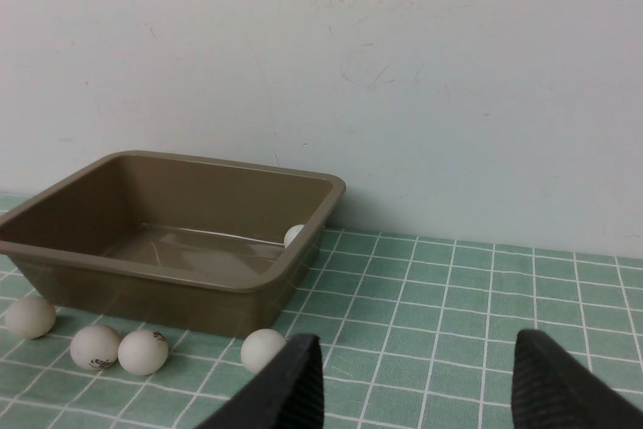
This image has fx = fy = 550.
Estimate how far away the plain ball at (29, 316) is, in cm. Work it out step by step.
Actual span: about 4.0 cm
Endpoints: (15, 302), (45, 333)
Span in pixels = sqrt((45 - 15)^2 + (333 - 302)^2) = 43 px
Distance = focal length * actual span / span in pixels = 550 * 4.0 / 43 = 51.2 cm
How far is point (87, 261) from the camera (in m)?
0.485
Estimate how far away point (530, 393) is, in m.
0.105
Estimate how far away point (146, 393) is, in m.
0.475
